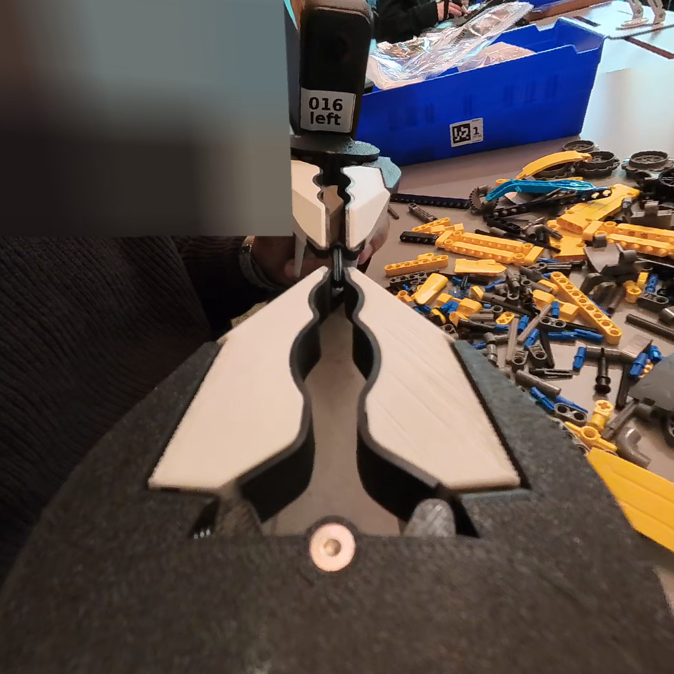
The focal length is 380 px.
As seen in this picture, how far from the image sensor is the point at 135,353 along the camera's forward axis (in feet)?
0.935

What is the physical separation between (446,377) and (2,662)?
8.0 centimetres

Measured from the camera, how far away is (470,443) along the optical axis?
0.073 metres

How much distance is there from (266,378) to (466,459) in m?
0.044

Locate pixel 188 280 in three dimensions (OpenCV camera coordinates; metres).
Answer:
(-0.136, -0.054, 0.344)

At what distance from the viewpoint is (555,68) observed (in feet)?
1.313

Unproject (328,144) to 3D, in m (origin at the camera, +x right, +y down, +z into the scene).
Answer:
(-0.006, -0.136, 0.256)

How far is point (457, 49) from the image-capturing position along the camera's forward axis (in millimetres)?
455

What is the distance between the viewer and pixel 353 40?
22.3cm

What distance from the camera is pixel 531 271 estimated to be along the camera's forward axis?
0.278 metres

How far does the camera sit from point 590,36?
413 mm

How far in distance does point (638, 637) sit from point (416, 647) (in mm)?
29

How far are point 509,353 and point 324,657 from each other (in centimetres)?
22.6

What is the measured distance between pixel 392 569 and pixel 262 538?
0.060 ft

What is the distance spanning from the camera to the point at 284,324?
0.102 m

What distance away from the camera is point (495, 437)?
0.073m

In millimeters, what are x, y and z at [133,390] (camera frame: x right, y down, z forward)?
(-146, 37, 279)
